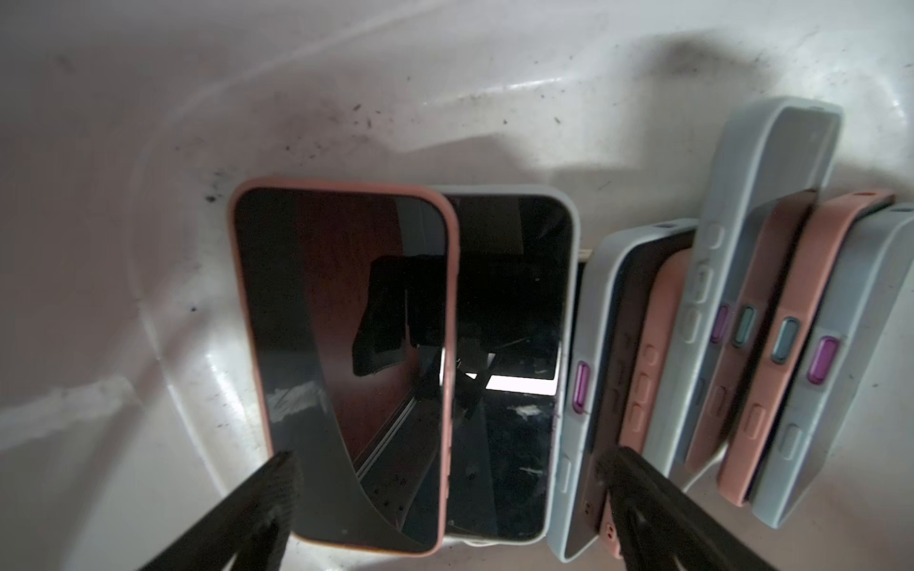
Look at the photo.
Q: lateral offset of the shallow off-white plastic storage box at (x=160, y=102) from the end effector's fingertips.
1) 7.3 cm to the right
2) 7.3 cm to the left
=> 2
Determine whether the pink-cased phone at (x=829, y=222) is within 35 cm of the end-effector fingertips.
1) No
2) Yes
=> 2
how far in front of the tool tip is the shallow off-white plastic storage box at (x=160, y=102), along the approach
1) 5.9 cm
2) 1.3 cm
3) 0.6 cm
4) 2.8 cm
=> 4
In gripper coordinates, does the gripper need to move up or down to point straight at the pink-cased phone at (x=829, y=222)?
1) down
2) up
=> 2
